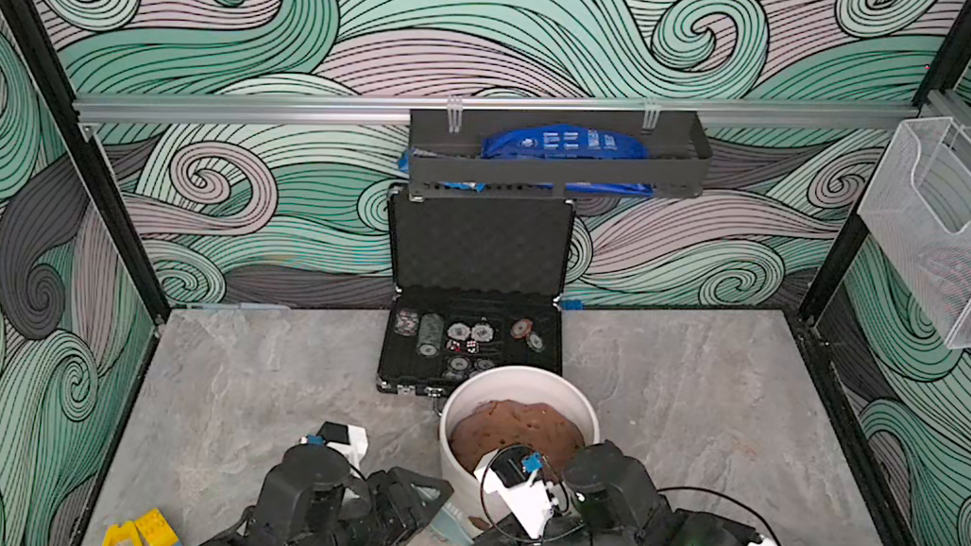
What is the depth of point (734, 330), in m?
1.212
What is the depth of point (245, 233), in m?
1.159
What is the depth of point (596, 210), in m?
1.125
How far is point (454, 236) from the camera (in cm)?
112.2
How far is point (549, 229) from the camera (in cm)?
109.7
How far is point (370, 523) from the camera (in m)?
0.637
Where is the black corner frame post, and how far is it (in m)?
(142, 279), 1.195 m
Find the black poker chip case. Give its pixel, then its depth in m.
(479, 278), 1.179 m
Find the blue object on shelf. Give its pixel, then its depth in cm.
(499, 145), 94.9 cm
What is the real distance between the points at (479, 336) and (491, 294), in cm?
7.9
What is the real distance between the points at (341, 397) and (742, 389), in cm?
65.5
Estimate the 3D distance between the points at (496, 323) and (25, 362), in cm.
70.3
